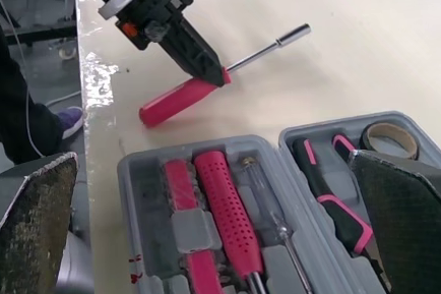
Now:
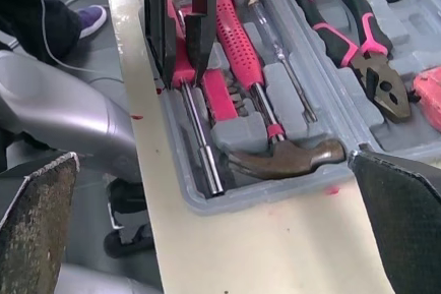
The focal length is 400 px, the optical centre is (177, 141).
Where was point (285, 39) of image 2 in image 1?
[286, 212]
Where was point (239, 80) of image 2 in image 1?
[233, 265]
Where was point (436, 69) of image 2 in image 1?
out of view
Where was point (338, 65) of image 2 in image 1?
[352, 253]
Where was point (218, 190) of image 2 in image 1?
out of view
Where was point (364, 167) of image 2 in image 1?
on the gripper
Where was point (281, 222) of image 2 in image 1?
out of view
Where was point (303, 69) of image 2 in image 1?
[310, 257]
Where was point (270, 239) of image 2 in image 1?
out of view
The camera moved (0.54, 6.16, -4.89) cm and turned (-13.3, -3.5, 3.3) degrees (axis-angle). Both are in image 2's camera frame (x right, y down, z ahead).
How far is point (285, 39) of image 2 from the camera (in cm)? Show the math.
Match in image 1: (286, 212)
Lens distortion: small
Without the rotation = (286, 212) rotated by (13.3, 3.5, -3.3) degrees = (313, 112)
Shift in y = 112 - 39 = 73 px
Pixels from centre = 112 - 141 = -29 px
Depth = (focal length * move down - pixels from centre * move ahead) / shift = (400 * 6.16 - (-29) * (-4.89)) / 73 = (2464 - 141.81) / 73 = 2322.19 / 73 = 31.8 cm
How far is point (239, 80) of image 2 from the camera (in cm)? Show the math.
Match in image 1: (233, 265)
Lens distortion: small
Without the rotation = (233, 265) rotated by (13.3, 3.5, -3.3) degrees = (260, 165)
Shift in y = 165 - 80 = 85 px
Pixels from centre = 165 - 141 = 24 px
Depth = (focal length * move down - pixels from centre * move ahead) / shift = (400 * 6.16 - 24 * (-4.89)) / 85 = (2464 - (-117.36)) / 85 = 2581.36 / 85 = 30.4 cm
